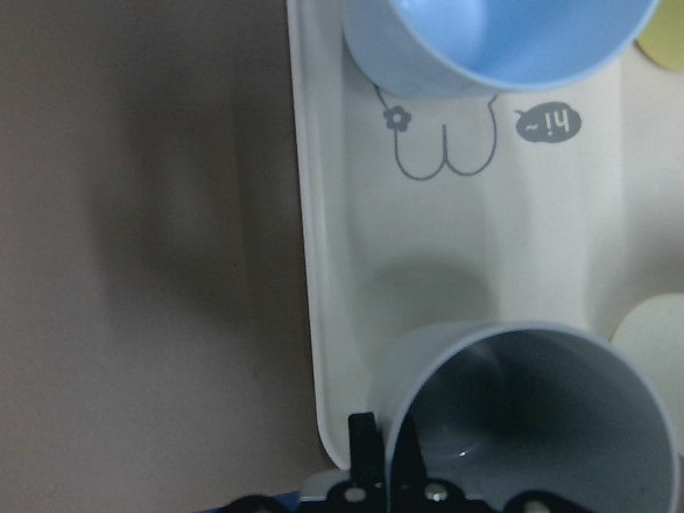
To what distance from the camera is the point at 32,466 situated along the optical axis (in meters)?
0.201

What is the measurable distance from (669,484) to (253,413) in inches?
5.54

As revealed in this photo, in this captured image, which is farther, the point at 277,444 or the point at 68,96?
the point at 277,444

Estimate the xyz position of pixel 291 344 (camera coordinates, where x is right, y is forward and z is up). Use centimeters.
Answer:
(-2.0, 21.2, -3.5)

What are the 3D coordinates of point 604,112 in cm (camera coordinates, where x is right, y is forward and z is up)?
(10.8, 22.4, 6.0)

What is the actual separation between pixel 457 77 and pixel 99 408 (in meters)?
0.171

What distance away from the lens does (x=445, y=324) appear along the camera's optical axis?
0.207 meters

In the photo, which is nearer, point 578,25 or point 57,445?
point 578,25

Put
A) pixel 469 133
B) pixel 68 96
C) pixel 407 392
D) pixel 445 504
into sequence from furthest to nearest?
pixel 469 133 > pixel 68 96 > pixel 407 392 > pixel 445 504

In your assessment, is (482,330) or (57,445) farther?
(57,445)

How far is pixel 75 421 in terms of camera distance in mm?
201

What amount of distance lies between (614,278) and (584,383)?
7.6 cm

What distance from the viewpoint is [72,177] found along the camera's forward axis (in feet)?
0.629

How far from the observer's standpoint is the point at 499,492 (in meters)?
0.195

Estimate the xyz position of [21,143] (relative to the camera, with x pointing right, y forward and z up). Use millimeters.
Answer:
(-112, 187, 39)

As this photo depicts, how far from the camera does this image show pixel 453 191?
0.710ft

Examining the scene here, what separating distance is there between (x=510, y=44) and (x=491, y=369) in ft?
0.404

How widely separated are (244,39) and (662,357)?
196 mm

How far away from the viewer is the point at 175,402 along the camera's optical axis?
8.14 inches

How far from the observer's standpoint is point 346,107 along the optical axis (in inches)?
8.07

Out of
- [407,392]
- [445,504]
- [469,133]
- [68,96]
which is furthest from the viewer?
[469,133]

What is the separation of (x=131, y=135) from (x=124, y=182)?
0.055 feet

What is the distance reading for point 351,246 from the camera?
0.211 meters
